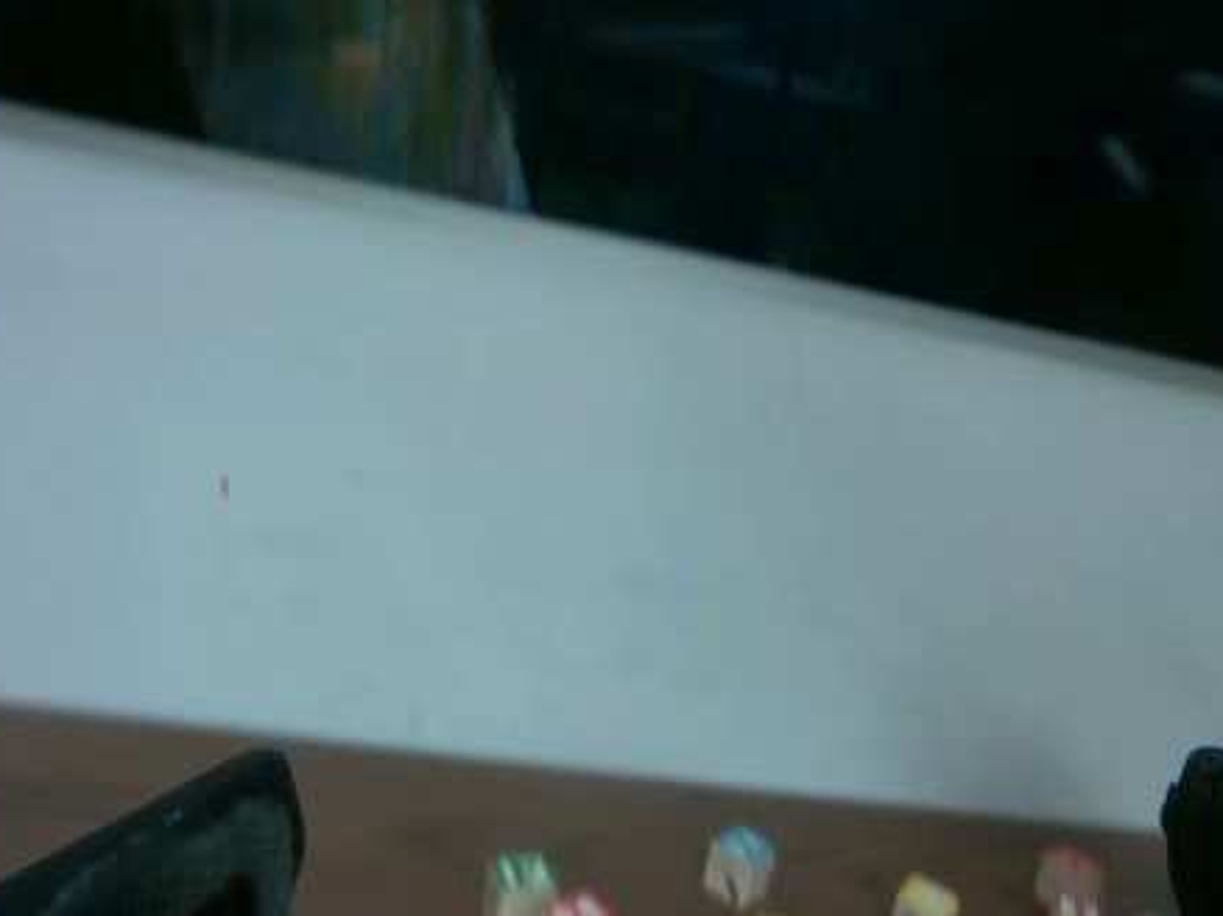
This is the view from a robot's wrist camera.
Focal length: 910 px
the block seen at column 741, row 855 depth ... 54.5 centimeters
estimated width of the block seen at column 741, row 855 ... 4.1 centimeters
